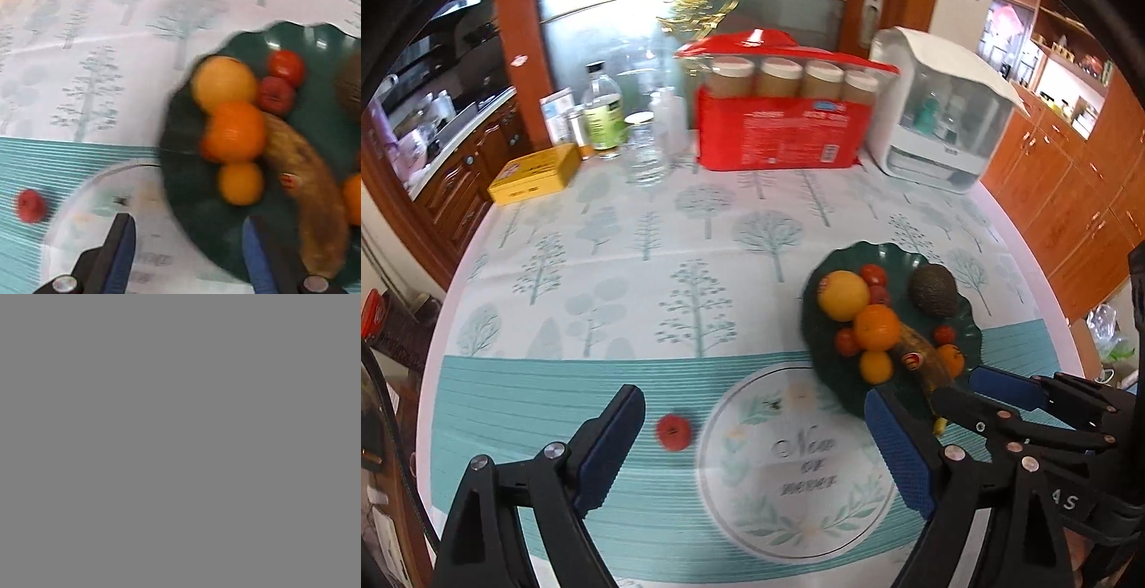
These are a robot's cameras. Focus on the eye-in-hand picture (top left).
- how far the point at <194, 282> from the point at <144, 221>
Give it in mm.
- 69 mm
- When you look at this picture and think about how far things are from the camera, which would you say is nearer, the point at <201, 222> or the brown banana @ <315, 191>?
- the brown banana @ <315, 191>
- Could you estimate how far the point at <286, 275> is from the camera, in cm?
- 8.3 cm
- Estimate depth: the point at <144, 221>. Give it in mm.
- 279 mm
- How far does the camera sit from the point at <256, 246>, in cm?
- 10.1 cm
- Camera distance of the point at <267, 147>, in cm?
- 23.7 cm
